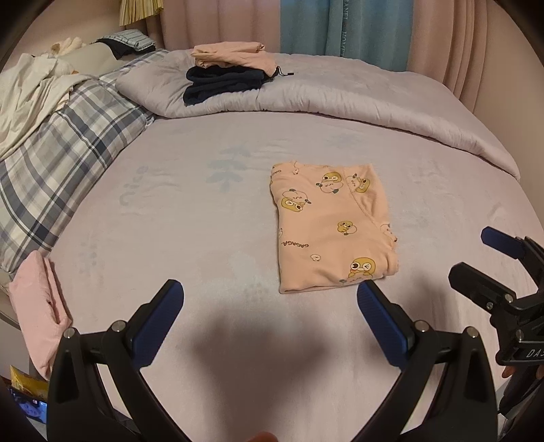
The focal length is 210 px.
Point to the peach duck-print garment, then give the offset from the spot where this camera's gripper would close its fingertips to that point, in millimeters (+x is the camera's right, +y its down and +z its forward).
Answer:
[330,231], offset (68, -23, 118)

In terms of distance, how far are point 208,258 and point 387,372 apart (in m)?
0.25

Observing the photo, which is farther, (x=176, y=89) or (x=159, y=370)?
(x=176, y=89)

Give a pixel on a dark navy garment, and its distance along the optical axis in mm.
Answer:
(224, 83), 466 mm

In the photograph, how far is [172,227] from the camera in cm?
28.3

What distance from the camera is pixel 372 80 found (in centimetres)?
61.6

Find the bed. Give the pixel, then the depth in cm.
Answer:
[211, 218], 29.3 cm

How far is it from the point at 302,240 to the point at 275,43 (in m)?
1.18

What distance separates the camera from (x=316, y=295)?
219 millimetres

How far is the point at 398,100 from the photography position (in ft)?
1.62

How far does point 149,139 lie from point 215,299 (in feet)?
1.60

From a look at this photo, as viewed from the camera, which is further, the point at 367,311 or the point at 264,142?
the point at 264,142

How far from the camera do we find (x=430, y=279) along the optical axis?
21.6 cm

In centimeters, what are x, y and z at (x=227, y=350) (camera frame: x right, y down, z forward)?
(-4.9, 13.2, 18.2)

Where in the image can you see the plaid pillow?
(58, 160)

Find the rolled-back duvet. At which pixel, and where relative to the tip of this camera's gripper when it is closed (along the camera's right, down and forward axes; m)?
(340, 99), offset (0.169, -0.349, 0.322)

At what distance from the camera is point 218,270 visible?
24.1 centimetres

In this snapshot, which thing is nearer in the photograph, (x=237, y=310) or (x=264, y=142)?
(x=237, y=310)

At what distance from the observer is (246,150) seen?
399 millimetres

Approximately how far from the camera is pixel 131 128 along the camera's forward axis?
46.6 cm

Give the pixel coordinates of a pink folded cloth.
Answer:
(37,313)

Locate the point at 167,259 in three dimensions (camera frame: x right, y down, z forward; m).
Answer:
(-0.142, 0.050, 0.250)

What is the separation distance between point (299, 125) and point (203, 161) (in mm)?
239
